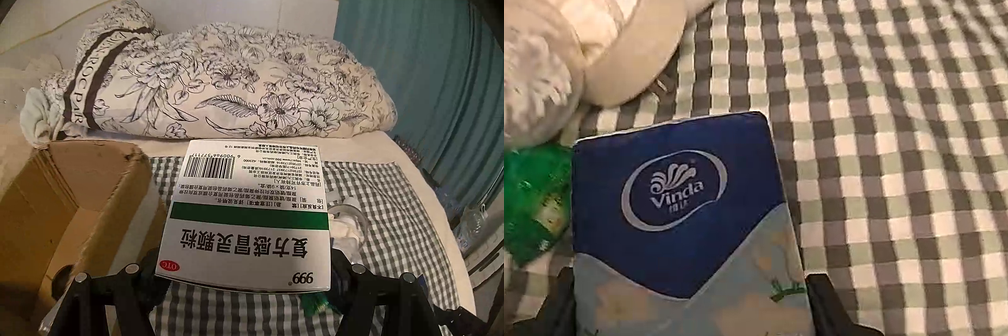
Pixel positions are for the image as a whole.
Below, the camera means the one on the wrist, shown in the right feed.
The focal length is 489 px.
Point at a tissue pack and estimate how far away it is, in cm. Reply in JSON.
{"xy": [688, 274], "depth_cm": 10.3}
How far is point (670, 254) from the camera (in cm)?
10.5
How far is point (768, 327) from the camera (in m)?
0.094
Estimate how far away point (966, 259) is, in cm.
17.3
